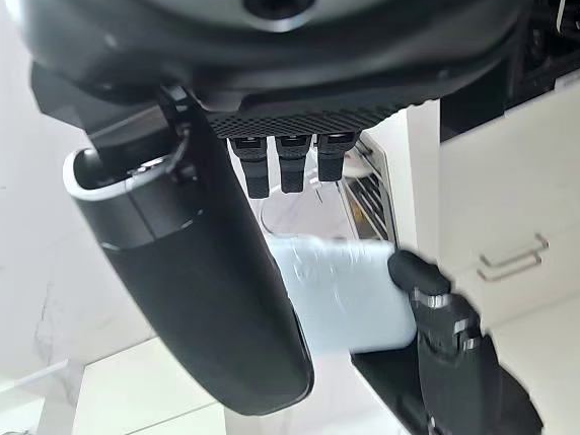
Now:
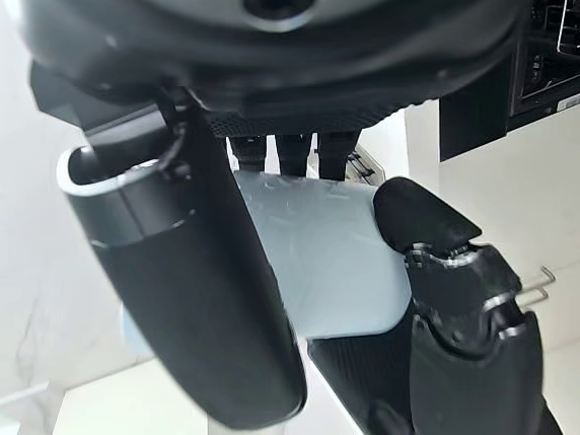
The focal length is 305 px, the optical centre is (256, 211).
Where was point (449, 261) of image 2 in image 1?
moved
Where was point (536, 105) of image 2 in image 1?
[535, 88]
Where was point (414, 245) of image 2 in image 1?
moved
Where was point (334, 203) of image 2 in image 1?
moved
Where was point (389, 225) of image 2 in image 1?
moved
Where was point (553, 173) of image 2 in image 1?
[549, 147]
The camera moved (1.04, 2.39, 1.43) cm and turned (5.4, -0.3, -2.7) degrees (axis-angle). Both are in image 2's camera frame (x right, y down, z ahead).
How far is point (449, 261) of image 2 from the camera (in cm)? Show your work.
In image 1: it moved, so can't triangulate
Depth ≈ 10.5 cm
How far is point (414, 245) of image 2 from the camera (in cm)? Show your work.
In image 1: it moved, so can't triangulate
Depth ≈ 11.1 cm
